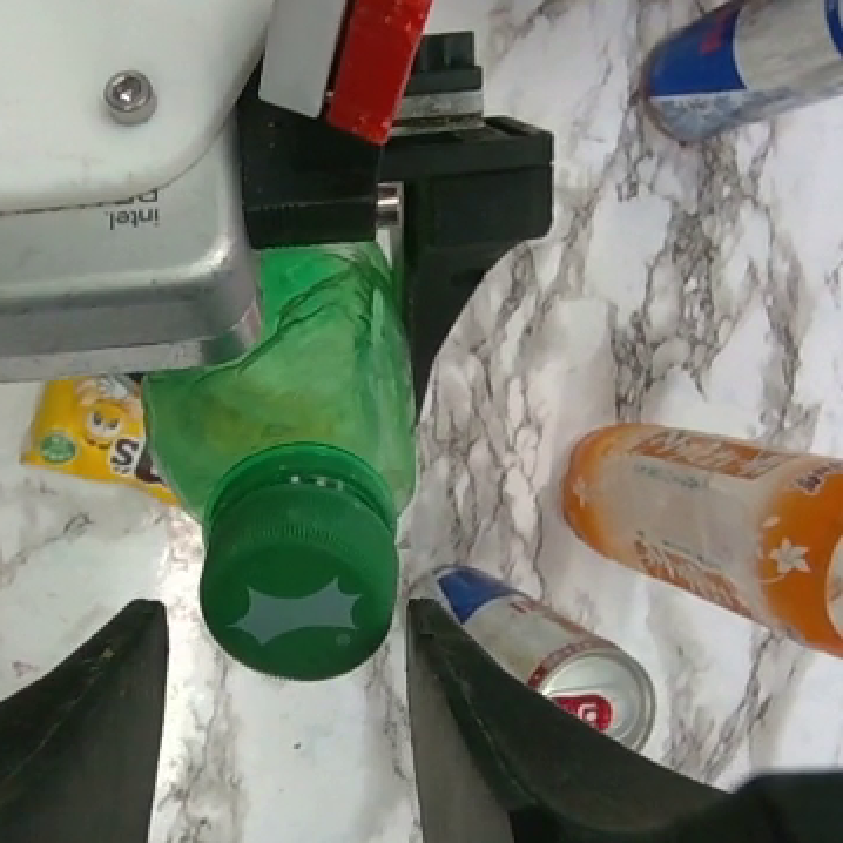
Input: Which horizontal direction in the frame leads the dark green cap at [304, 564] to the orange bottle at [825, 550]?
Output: right
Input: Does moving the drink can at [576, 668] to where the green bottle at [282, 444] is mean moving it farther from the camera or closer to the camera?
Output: closer
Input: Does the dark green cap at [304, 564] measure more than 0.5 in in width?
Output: yes
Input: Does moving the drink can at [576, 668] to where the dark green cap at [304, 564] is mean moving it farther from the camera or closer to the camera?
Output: closer
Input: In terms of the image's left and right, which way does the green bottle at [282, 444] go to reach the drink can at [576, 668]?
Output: right
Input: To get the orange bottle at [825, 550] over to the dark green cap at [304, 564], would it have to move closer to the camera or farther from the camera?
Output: closer
